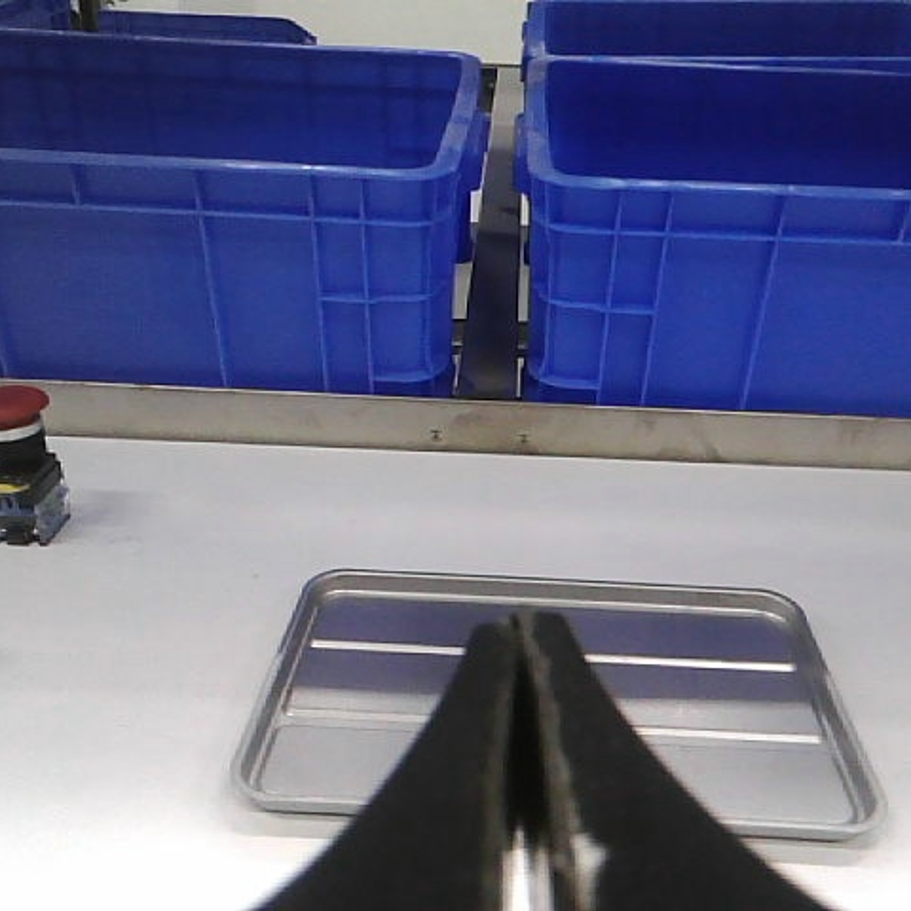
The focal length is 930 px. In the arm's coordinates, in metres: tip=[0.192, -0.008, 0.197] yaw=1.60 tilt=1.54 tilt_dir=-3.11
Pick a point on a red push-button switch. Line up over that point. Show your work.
Red push-button switch: pixel (14, 462)
Spot straight below the gripper: below the picture
Gap right in the picture ≈ -0.245 m
Gap up in the picture ≈ 0.331 m
Picture right, in the arm's axes = (cos(yaw), sin(yaw)) = (cos(1.60), sin(1.60)) = (-0.029, 1.000)
Picture up, in the arm's axes = (-sin(yaw), cos(yaw)) = (-1.000, -0.029)
Move = gap right · picture right + gap up · picture up = -0.245 · (-0.029, 1.000) + 0.331 · (-1.000, -0.029) = (-0.324, -0.255) m
Goal = tip + move = (0.192, -0.008) + (-0.324, -0.255) = (-0.132, -0.263) m
Distance to move = √((-0.324)² + (-0.255)²) = 0.412 m
Already lined up (within 0.02 m)? 0.412 ≥ 0.02, so no
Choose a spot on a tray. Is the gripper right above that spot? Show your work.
Tray: pixel (699, 762)
Spot straight below the gripper: below the picture
Gap right in the picture ≈ 0.078 m
Gap up in the picture ≈ 0.194 m
Picture right, in the arm's axes = (cos(yaw), sin(yaw)) = (cos(1.60), sin(1.60)) = (-0.029, 1.000)
Picture up, in the arm's axes = (-sin(yaw), cos(yaw)) = (-1.000, -0.029)
Move = gap right · picture right + gap up · picture up = 0.078 · (-0.029, 1.000) + 0.194 · (-1.000, -0.029) = (-0.196, 0.072) m
Goal = tip + move = (0.192, -0.008) + (-0.196, 0.072) = (-0.004, 0.064) m
Distance to move = √((-0.196)² + 0.072²) = 0.209 m
Lined up (within 0.02 m)? 0.209 ≥ 0.02, so no
